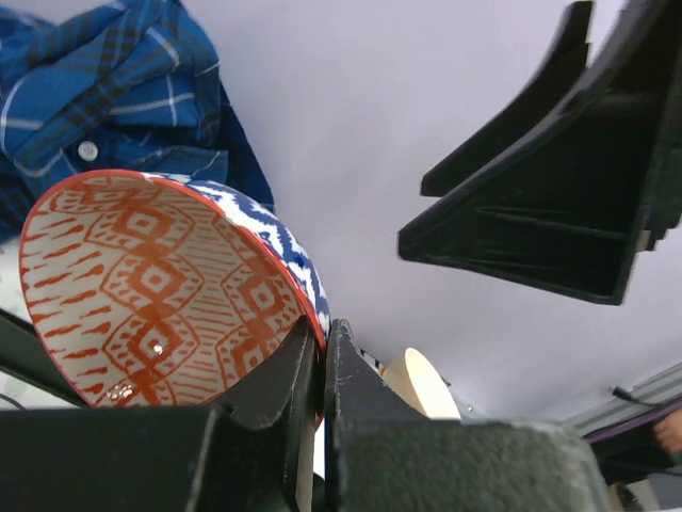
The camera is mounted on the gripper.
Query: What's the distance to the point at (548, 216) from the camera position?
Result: 14 centimeters.
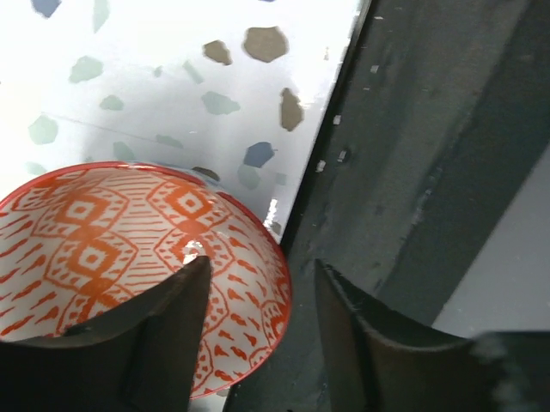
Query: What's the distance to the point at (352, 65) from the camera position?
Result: 15 centimeters.
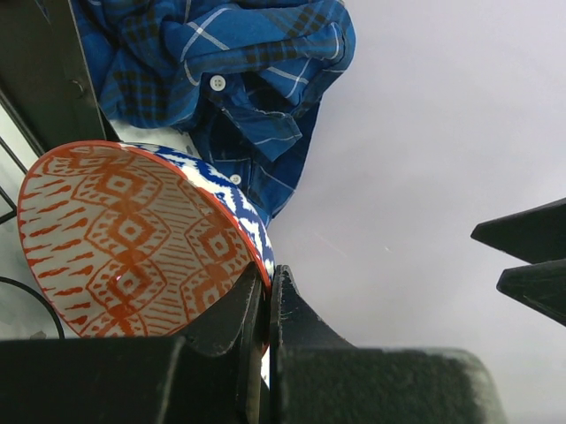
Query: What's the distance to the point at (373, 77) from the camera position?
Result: 40 centimeters.
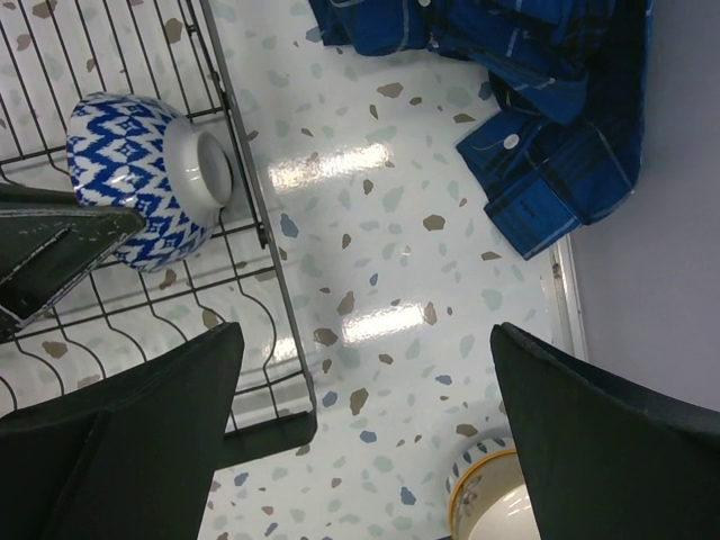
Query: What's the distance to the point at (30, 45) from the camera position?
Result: 33 centimeters.
